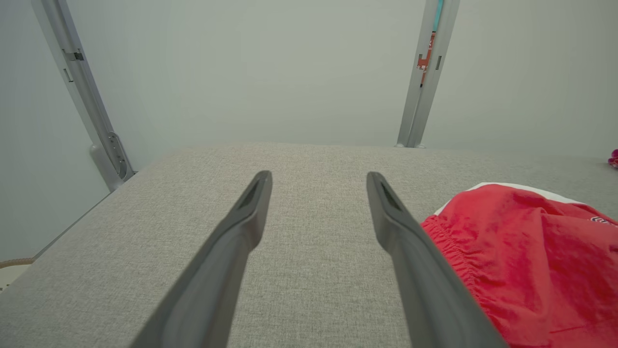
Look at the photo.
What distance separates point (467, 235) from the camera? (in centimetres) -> 19.2
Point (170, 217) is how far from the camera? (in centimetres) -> 27.7
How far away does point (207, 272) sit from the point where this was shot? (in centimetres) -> 6.3
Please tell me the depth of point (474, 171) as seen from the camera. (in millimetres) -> 357
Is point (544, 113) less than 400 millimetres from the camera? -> nope
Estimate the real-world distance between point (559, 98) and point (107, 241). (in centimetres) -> 105.8
